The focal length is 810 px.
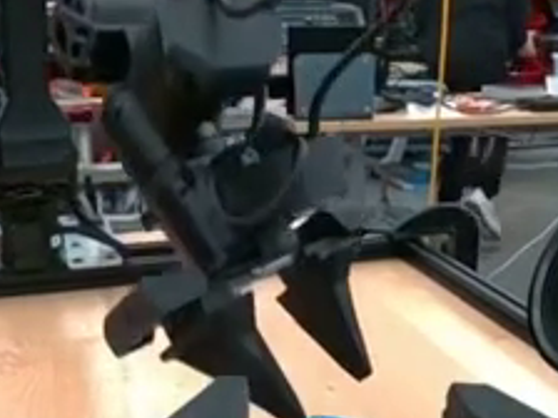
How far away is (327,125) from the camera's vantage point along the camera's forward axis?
227.7 cm

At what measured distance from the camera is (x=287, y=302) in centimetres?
48.7

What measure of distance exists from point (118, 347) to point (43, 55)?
0.358 meters

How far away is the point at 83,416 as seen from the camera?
0.499 m

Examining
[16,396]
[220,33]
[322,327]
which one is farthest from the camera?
[16,396]

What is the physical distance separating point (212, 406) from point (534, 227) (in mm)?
3652

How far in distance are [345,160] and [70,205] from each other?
0.384m

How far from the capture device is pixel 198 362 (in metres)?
0.410

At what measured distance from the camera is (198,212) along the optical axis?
404mm

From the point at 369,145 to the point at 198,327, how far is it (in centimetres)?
226.1

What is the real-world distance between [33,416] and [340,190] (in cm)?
24.7

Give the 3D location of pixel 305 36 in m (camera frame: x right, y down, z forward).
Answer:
(0.072, -0.480, 2.301)

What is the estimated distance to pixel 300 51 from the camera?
7.552 feet

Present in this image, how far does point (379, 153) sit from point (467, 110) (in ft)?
0.988

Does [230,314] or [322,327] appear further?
[322,327]

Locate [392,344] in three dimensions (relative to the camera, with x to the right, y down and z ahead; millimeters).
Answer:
(85, 103, 601)

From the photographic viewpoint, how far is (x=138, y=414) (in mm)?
502

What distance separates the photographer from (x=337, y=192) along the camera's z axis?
1.406 ft

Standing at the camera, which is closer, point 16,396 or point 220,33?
point 220,33

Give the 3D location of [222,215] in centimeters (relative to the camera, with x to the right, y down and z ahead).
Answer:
(-2.9, 0.4, 40.8)

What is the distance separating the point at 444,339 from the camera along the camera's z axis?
24.06 inches

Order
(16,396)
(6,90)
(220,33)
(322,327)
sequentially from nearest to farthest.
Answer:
(220,33)
(322,327)
(16,396)
(6,90)
